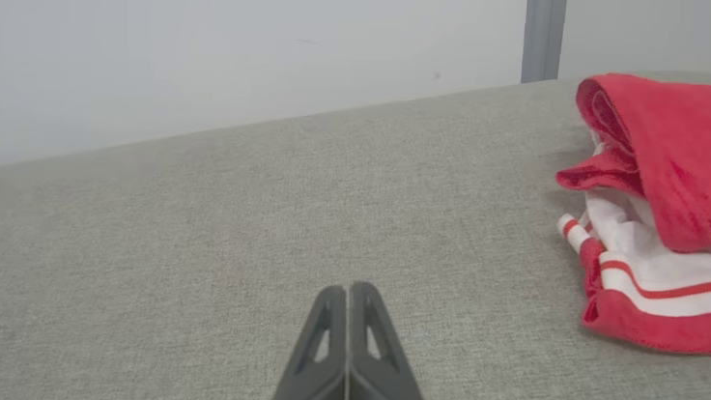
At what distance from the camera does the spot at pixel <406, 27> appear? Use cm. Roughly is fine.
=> 58 centimeters.
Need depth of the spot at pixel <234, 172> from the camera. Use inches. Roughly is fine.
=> 13 inches.
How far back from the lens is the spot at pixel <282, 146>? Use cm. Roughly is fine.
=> 36 centimeters.
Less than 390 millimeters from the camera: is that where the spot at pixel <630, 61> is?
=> Nope.
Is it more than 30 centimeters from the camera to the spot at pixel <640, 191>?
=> Nope.
